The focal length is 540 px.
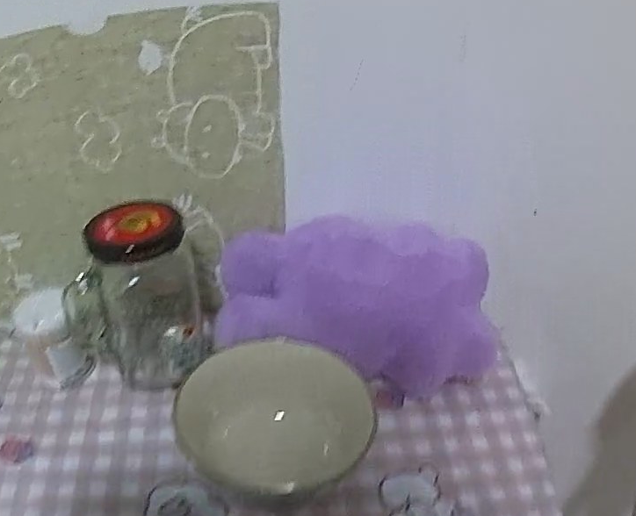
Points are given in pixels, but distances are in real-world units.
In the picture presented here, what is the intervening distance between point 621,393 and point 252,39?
58.4cm

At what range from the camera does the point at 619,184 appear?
46.2 cm

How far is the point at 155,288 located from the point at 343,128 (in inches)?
7.68

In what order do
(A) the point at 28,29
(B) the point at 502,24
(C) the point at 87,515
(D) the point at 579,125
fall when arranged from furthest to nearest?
(D) the point at 579,125
(B) the point at 502,24
(A) the point at 28,29
(C) the point at 87,515

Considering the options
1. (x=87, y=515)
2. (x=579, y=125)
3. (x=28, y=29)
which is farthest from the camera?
(x=579, y=125)

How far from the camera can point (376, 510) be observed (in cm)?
33.9

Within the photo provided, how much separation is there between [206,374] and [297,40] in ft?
0.837

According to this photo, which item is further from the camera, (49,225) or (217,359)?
(49,225)

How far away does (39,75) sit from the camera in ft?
1.235

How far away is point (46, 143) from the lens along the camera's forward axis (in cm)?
40.8

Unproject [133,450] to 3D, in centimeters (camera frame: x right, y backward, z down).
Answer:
(-13.5, -36.5, 14.1)

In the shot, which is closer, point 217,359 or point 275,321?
point 217,359

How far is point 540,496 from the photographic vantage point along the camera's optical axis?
1.165ft

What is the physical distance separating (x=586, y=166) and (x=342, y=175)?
228 millimetres

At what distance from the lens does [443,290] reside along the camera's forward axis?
0.416 meters

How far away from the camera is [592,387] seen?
1.980 feet

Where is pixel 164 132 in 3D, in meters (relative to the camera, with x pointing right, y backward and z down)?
(-0.116, -0.418, -0.105)

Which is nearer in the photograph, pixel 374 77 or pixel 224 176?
pixel 374 77

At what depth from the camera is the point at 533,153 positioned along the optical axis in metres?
0.446

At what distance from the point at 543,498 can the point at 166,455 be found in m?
0.288

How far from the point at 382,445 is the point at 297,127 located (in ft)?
0.827

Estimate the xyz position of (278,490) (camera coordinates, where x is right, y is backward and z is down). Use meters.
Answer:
(-0.019, -0.273, 0.124)

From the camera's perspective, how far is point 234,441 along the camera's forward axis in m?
0.349
